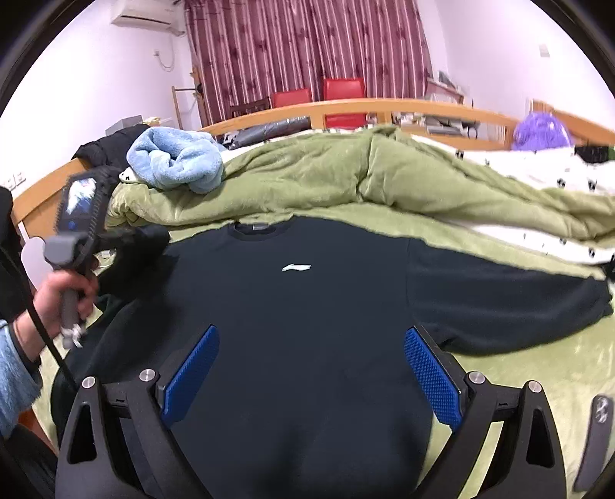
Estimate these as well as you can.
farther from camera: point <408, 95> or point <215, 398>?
point <408, 95>

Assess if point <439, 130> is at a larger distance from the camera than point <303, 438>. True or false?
True.

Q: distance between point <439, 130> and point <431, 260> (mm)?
1634

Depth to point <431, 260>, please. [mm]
352

